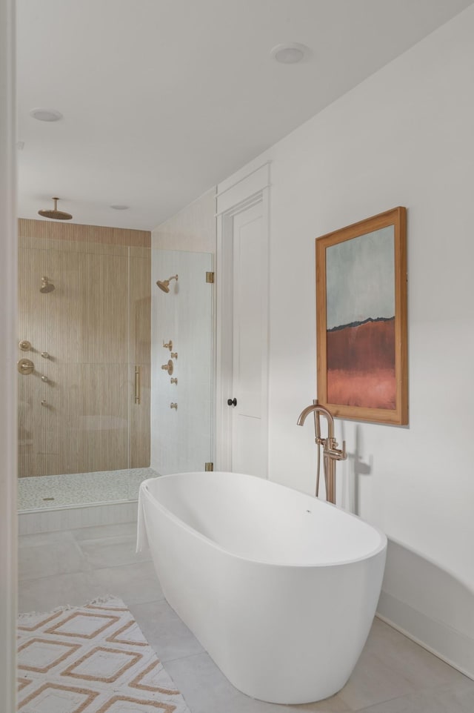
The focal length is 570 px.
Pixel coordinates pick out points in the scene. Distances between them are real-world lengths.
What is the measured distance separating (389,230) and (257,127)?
1.23 m

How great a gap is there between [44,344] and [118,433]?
86cm

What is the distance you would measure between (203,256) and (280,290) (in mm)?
1195

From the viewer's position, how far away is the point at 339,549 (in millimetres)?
2467

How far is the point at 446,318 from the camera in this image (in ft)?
7.61

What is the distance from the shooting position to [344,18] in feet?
7.60

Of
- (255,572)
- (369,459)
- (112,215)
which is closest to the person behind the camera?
(255,572)

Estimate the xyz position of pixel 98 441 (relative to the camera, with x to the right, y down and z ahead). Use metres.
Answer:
(-1.04, 0.63, 4.26)

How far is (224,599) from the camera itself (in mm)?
2041

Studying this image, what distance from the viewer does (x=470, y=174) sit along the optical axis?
7.25 feet

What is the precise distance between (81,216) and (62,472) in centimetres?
242

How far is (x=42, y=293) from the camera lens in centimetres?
413

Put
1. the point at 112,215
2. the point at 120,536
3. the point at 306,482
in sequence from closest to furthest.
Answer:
1. the point at 306,482
2. the point at 120,536
3. the point at 112,215

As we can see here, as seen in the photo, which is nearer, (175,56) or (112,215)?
(175,56)

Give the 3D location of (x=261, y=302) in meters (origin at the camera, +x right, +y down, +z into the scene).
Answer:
(0.17, -0.37, 3.94)

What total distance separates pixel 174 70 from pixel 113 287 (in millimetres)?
1929

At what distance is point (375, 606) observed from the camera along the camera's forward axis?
6.65 feet

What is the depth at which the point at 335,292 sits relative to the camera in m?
2.99

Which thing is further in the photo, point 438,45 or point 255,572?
point 438,45

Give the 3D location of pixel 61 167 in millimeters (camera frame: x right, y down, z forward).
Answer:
(-1240, -1334, 4016)

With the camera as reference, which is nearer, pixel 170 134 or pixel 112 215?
pixel 170 134

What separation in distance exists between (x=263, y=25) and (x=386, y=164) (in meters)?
0.82

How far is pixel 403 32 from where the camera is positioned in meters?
2.41
